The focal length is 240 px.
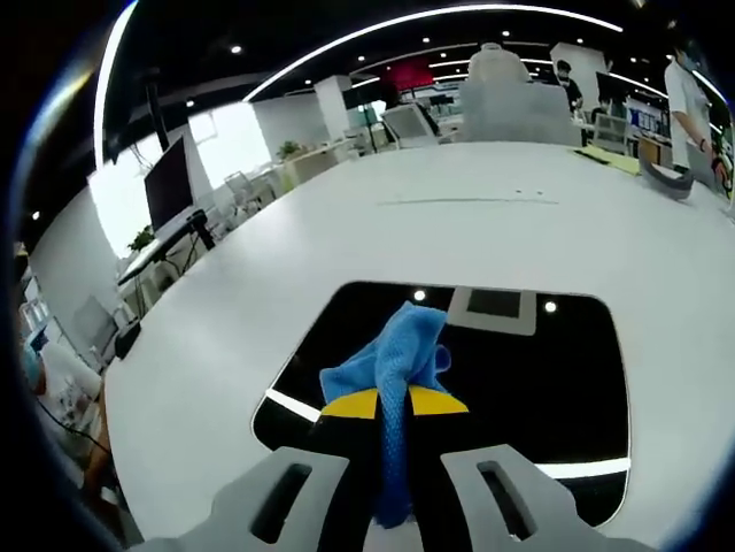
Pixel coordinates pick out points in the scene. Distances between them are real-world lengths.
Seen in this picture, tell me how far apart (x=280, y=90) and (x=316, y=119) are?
1391mm

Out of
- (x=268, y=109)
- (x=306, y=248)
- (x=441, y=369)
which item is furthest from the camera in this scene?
(x=268, y=109)

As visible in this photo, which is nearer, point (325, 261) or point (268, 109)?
point (325, 261)

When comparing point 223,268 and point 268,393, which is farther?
point 223,268

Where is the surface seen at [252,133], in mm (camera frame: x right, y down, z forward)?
(-2846, -3218, 3939)

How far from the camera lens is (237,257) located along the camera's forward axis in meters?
0.401

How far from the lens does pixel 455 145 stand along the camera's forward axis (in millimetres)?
752

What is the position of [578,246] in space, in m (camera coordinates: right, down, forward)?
(0.199, -0.037, 0.188)

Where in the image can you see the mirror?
[551, 368]

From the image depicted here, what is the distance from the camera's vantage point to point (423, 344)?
0.124 metres

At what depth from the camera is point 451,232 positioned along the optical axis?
0.861 ft

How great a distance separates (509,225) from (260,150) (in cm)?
562.2

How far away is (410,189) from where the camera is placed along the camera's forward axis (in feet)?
1.384

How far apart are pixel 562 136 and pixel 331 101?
5873mm

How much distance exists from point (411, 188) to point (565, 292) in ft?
1.119

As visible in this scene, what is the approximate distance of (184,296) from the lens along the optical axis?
347mm

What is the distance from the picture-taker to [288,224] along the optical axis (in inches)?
17.53

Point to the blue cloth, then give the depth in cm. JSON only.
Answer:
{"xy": [391, 366], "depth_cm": 10.8}

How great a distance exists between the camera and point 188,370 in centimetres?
18.8
